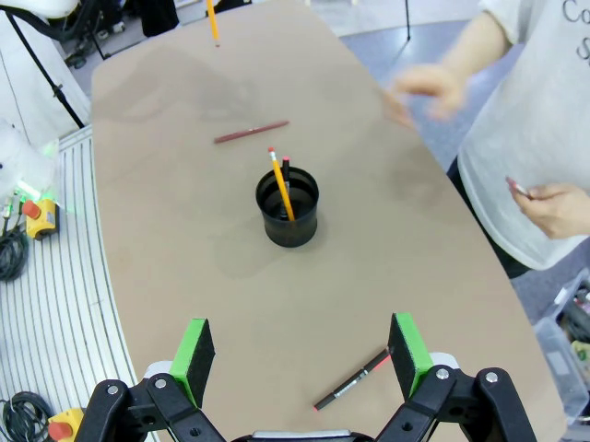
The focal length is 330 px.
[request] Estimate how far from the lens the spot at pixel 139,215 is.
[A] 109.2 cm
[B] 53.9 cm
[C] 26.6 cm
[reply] B
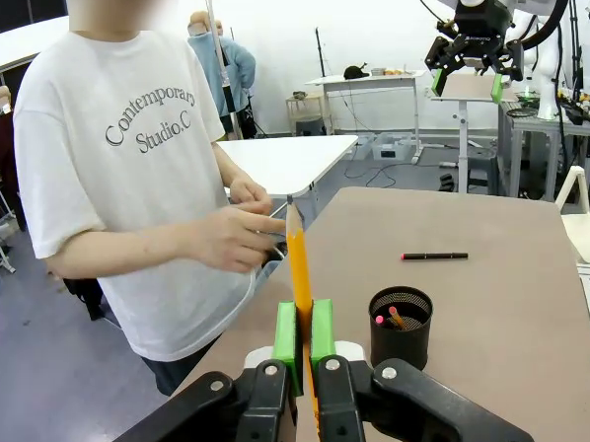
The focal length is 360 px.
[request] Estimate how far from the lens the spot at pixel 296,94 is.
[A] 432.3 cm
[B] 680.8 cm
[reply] A
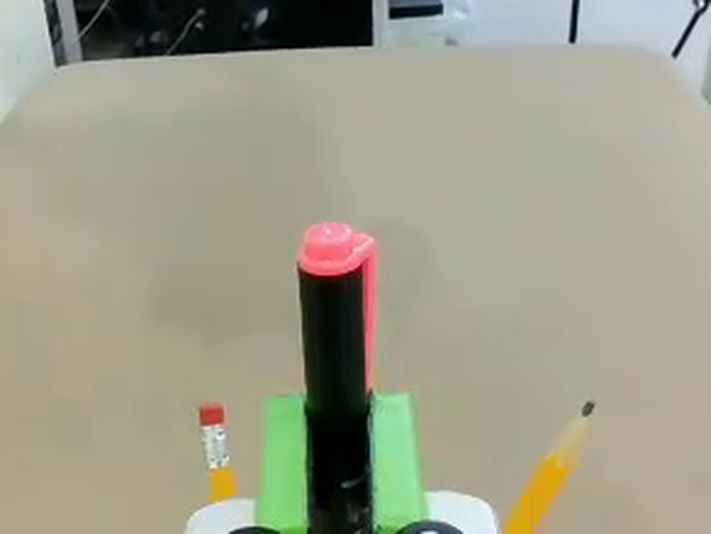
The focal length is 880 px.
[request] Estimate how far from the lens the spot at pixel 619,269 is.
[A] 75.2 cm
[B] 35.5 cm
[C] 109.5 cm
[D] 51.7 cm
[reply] D
